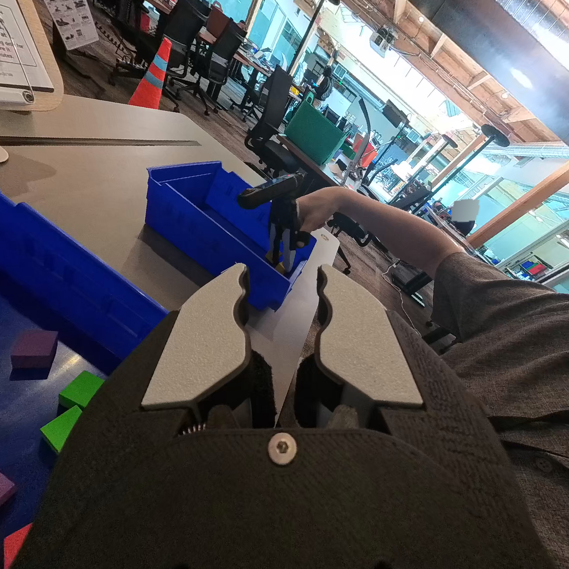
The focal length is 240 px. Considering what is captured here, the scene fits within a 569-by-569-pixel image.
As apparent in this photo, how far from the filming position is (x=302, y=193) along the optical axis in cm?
209.2

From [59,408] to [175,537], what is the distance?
0.268m

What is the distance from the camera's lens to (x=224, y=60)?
10.411 feet

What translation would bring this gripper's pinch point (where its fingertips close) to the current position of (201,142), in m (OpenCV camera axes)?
(-0.279, -0.468, 0.662)

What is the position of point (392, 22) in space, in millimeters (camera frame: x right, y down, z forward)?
(2090, -5071, 4618)

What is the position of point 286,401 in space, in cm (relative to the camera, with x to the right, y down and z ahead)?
(0.4, 21.7, 44.4)

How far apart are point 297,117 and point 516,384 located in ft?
6.665

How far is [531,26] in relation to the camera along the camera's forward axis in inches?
95.08

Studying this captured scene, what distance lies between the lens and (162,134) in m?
0.692

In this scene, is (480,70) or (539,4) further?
(480,70)

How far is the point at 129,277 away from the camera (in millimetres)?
343

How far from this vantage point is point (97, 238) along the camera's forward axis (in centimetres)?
35.5

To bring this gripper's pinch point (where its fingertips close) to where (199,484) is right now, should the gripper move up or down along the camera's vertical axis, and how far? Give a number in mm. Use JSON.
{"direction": "down", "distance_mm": 47}

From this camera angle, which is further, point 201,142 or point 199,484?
point 201,142

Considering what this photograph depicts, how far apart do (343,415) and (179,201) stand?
1.278ft

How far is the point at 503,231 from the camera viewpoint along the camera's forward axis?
4.333 meters

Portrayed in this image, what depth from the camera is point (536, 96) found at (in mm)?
2994

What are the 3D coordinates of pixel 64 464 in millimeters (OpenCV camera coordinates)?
(-47, 38, 51)

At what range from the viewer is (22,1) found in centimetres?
29.6

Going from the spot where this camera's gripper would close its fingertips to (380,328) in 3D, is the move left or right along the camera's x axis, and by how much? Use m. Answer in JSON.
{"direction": "right", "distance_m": 0.035}

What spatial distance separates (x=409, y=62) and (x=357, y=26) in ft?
4.247

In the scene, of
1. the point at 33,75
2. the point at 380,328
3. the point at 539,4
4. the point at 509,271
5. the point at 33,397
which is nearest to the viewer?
the point at 380,328

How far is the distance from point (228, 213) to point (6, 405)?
0.470 meters

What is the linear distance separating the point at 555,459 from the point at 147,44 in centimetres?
343.4

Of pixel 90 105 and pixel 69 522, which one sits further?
pixel 90 105

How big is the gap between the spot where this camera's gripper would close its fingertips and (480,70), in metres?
6.473

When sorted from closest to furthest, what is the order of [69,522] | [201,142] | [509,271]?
[69,522], [201,142], [509,271]
